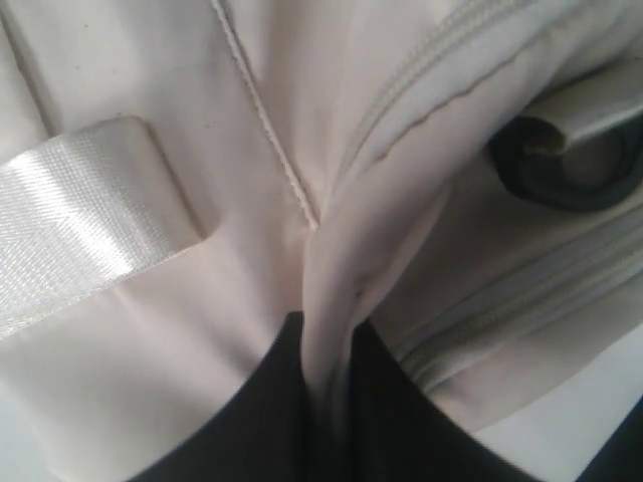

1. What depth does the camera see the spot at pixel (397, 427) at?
approximately 0.072 m
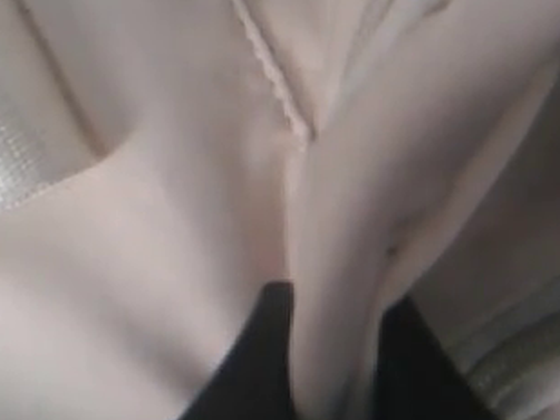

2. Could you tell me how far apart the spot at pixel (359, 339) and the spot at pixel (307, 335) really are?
approximately 0.006 m
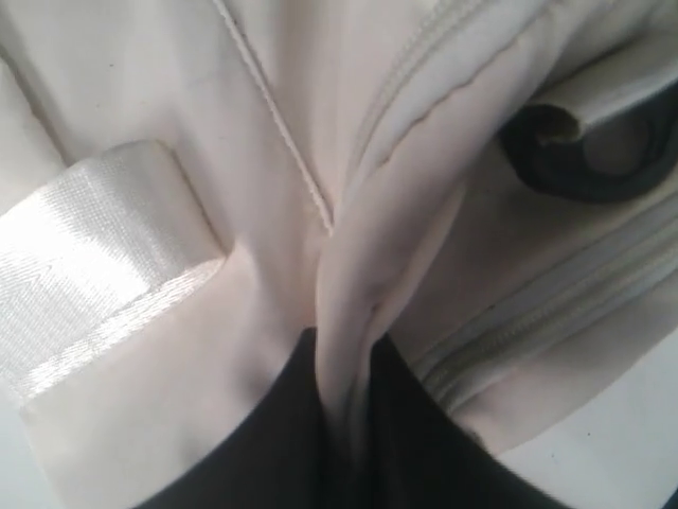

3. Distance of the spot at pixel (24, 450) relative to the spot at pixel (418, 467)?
approximately 0.242 m
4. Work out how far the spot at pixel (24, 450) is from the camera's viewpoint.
approximately 0.241 m
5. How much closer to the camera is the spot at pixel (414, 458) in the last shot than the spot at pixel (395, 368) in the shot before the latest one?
0.024 m
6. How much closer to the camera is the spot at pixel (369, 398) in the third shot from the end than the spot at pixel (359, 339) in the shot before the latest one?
0.021 m
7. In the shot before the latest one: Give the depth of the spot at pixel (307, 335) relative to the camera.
approximately 0.101 m
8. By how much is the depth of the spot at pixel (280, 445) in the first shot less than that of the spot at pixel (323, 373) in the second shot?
0.027 m
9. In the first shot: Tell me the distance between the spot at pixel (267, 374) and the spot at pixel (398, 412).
approximately 0.025 m
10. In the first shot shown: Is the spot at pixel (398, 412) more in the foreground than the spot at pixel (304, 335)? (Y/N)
Y
